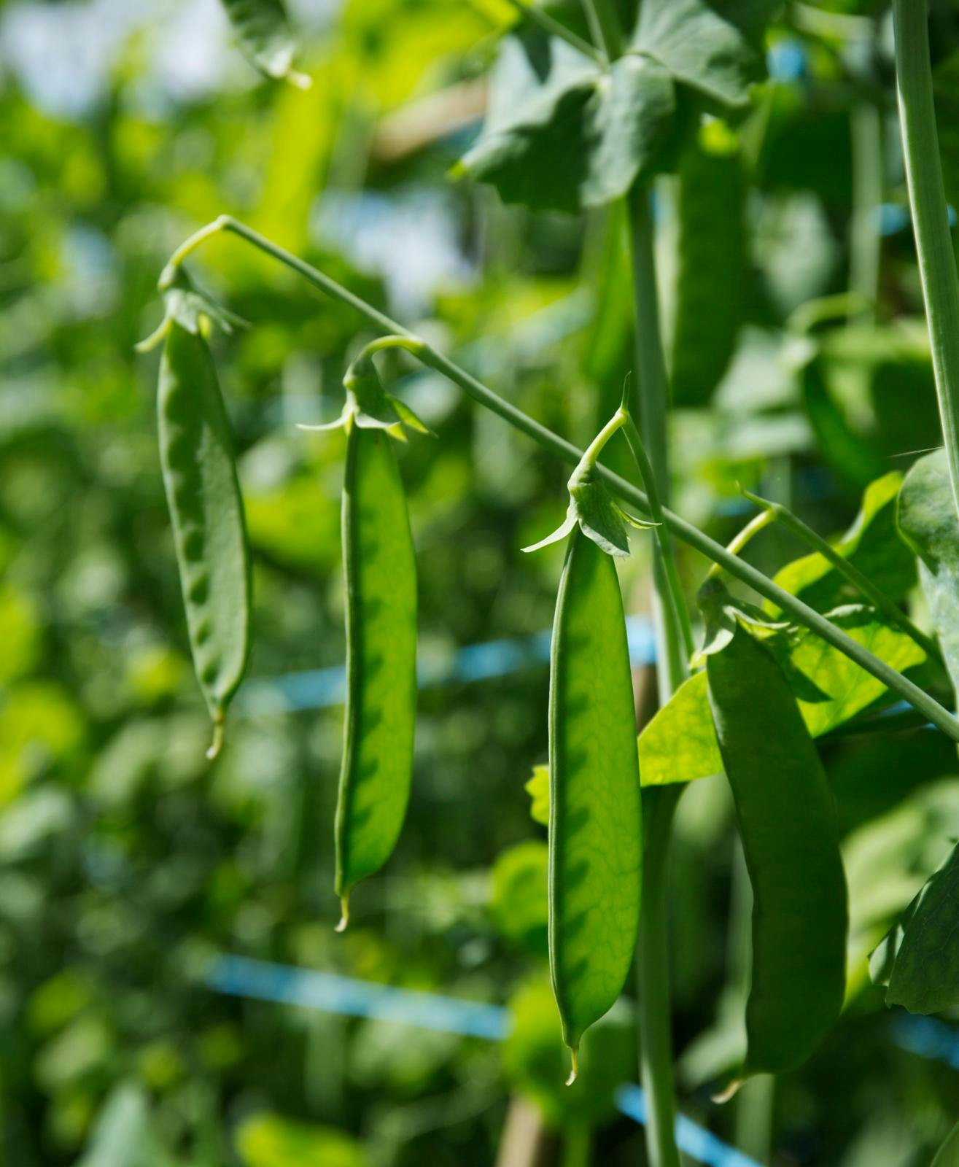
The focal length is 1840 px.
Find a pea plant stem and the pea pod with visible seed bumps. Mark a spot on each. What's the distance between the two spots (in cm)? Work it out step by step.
Pea plant stem: at (848, 572), depth ≈ 26.8 cm
Pea pod with visible seed bumps: at (591, 766), depth ≈ 25.0 cm
Difference in the image plane ≈ 4.7 cm
Depth difference = 26.8 − 25.0 = 1.8 cm
Total distance = √(difference in the image plane² + depth difference²) = √(4.7² + 1.8²) = 5.0 cm
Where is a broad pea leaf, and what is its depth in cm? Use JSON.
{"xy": [807, 680], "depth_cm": 27.4}
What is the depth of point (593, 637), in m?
0.248
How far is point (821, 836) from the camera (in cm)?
26.6
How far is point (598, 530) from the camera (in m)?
0.244
